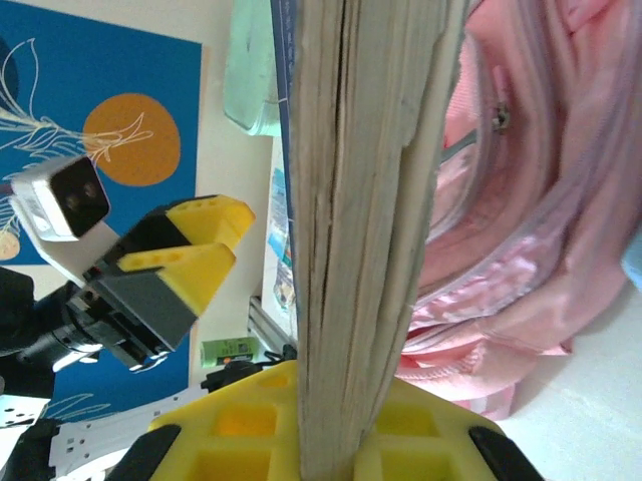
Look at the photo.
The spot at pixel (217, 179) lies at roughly 77.2 centimeters from the camera.
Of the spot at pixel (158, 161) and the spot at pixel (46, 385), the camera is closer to the spot at pixel (46, 385).
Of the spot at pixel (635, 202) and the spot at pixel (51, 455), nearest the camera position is the spot at pixel (635, 202).
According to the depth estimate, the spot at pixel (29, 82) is 61.4 centimeters from the camera.
